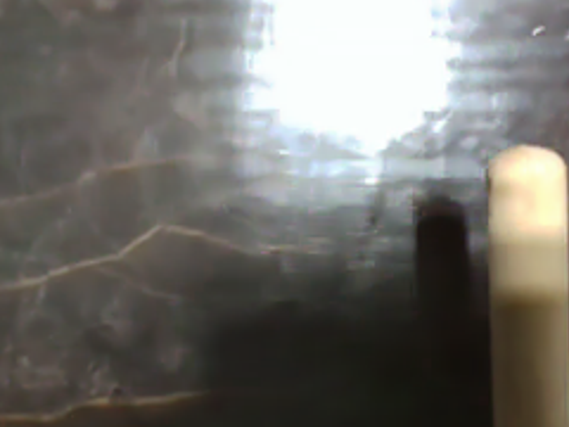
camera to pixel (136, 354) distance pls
around 0.305 meters
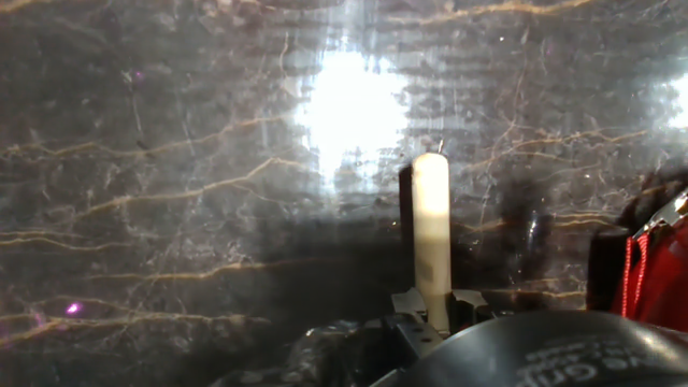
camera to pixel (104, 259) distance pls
around 0.222 meters
